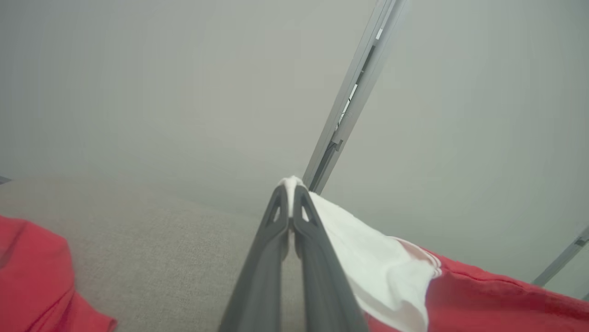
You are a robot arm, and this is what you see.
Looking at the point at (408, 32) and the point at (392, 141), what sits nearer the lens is the point at (408, 32).
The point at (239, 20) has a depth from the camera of 49cm.
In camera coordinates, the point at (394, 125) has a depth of 60cm.
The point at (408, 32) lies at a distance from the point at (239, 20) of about 39cm.
